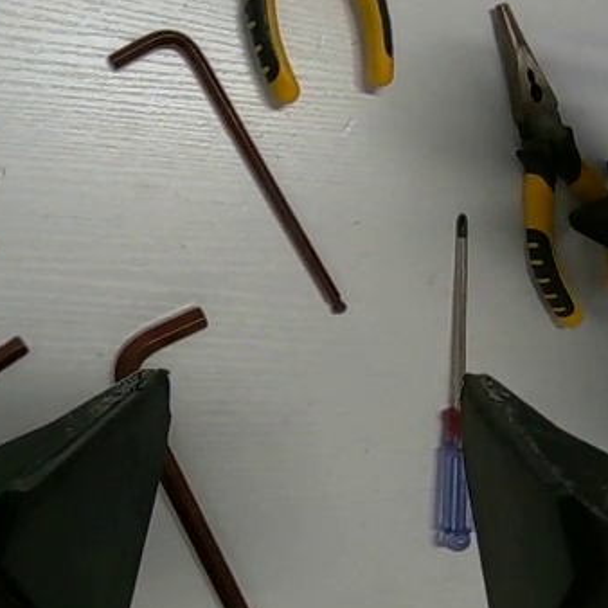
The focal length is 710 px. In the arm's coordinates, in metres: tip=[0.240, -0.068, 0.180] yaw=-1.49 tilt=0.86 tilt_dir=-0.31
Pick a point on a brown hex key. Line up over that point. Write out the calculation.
Brown hex key: pixel (160, 40)
Spot straight below the gripper: (169, 309)
Error right in the picture: about -0.002 m
Error up in the picture: about 0.112 m
Picture right, in the arm's axes = (cos(yaw), sin(yaw)) = (cos(-1.49), sin(-1.49)) = (0.081, -0.997)
Picture up, in the arm's axes = (-sin(yaw), cos(yaw)) = (0.997, 0.081)
Move = error right * picture right + error up * picture up = -0.002 * (0.081, -0.997) + 0.112 * (0.997, 0.081) = (0.112, 0.011) m
New position = tip + move = (0.240, -0.068) + (0.112, 0.011) = (0.352, -0.057) m
Distance to move = sqrt(0.112^2 + 0.011^2) = 0.113 m
Lined up to begin with (within 0.02 m)? 0.113 >= 0.02, so no
